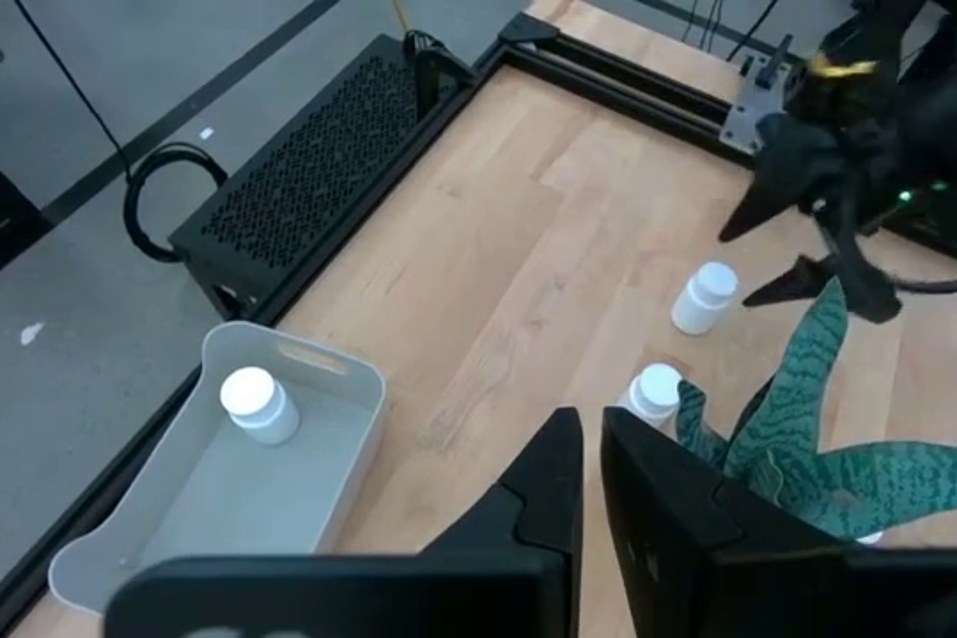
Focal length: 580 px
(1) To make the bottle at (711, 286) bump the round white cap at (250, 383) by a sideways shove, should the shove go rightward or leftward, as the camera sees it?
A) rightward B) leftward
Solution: B) leftward
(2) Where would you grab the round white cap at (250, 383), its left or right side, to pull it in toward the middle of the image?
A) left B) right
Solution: B) right
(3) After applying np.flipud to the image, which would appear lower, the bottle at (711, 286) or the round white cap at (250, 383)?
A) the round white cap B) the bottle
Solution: B) the bottle
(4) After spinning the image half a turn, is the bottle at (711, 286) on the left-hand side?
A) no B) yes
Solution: B) yes
